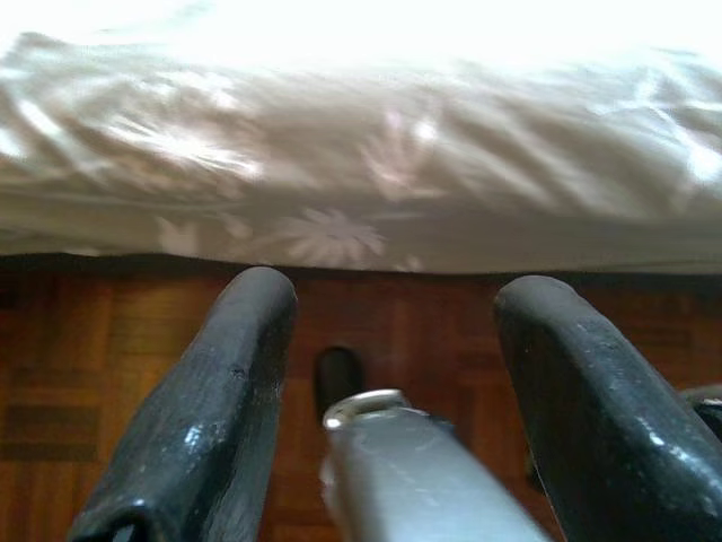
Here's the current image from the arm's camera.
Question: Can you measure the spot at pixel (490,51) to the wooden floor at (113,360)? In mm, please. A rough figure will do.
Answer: 673 mm

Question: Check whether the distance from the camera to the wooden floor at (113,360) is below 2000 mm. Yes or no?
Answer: yes

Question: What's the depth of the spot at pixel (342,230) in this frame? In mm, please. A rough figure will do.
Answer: 342 mm

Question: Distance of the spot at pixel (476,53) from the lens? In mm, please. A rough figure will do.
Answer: 273 mm

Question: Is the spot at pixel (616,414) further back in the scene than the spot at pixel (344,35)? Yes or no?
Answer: no

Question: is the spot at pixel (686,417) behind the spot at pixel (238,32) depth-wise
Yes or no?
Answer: no

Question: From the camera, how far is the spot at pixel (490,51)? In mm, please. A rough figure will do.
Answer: 273 mm

